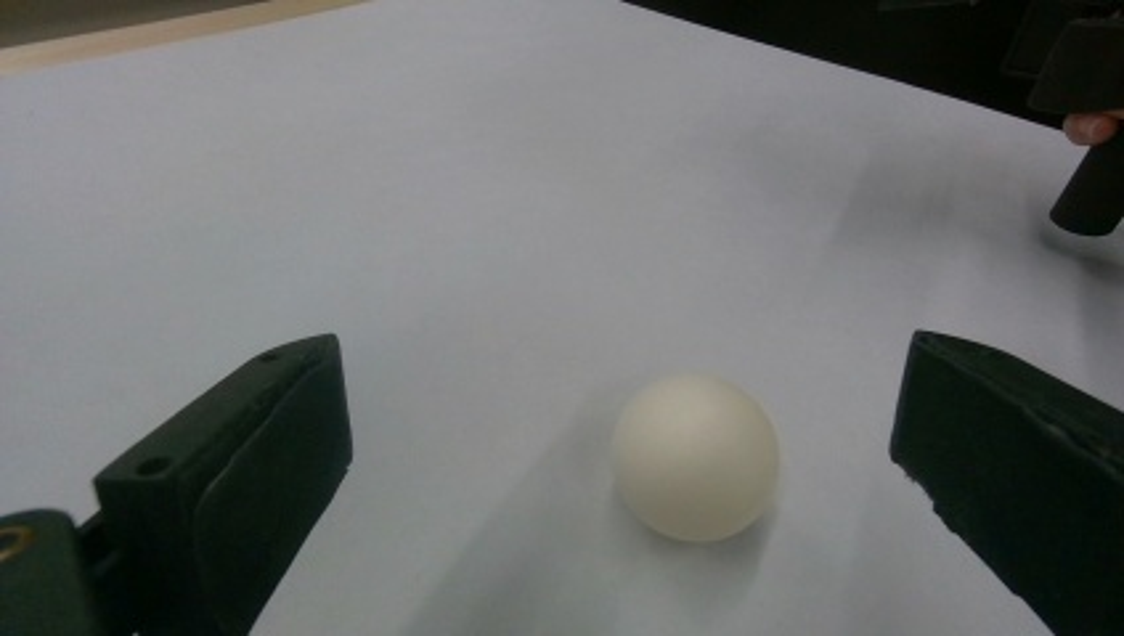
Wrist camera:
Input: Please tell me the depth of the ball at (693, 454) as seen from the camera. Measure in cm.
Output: Maybe 13.1 cm.
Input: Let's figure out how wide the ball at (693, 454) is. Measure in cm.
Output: I'd put it at 4.0 cm.
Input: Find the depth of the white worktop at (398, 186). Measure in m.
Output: The depth is 0.253 m.
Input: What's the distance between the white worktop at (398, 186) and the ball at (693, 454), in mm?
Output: I get 182 mm.
